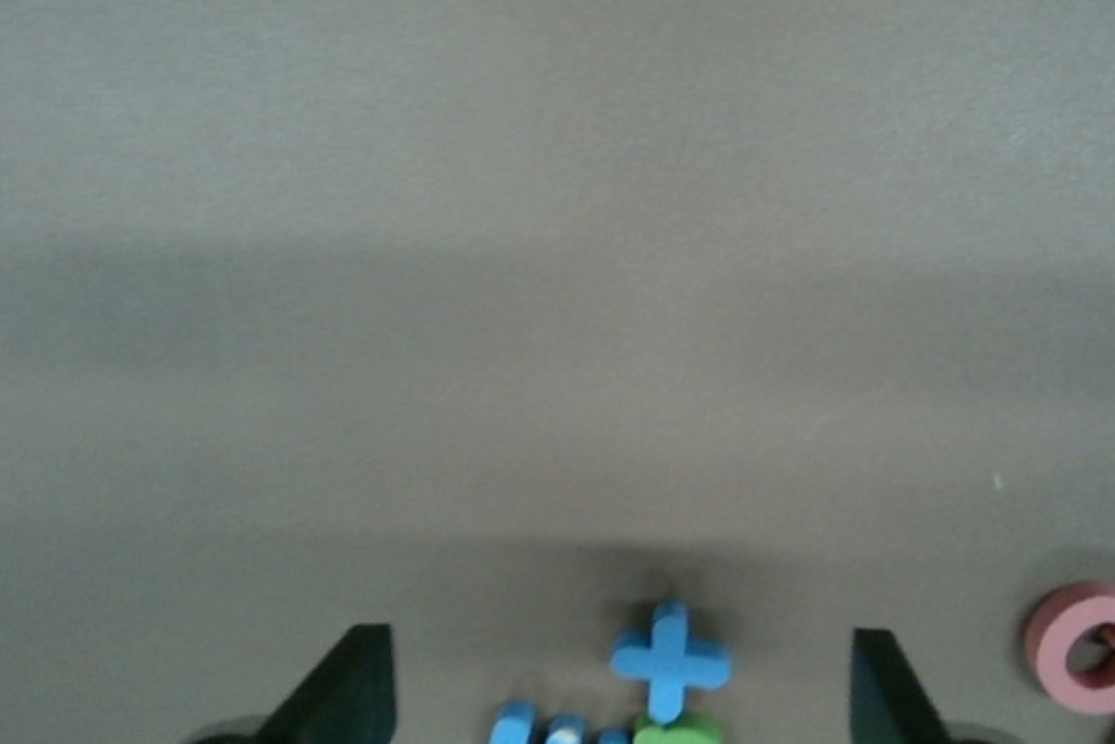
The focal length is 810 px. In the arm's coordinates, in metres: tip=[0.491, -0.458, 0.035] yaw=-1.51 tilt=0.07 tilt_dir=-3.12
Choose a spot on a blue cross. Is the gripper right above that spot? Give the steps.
Blue cross: at (662, 659)
Spot straight below the gripper: (632, 587)
Offset right in the image ≈ 0.008 m
Offset up in the image ≈ -0.016 m
Image right, in the arm's axes = (cos(yaw), sin(yaw)) = (cos(-1.51), sin(-1.51)) = (0.061, -0.998)
Image up, in the arm's axes = (-sin(yaw), cos(yaw)) = (0.998, 0.061)
Move = offset right × image right + offset up × image up = 0.008 × (0.061, -0.998) + (-0.016) × (0.998, 0.061) = (-0.015, -0.009) m
Target = tip + move = (0.491, -0.458) + (-0.015, -0.009) = (0.476, -0.467) m
Distance to move = √((-0.015)² + (-0.009)²) = 0.017 m
Lined up (within 0.02 m)? 0.017 < 0.02, so yes
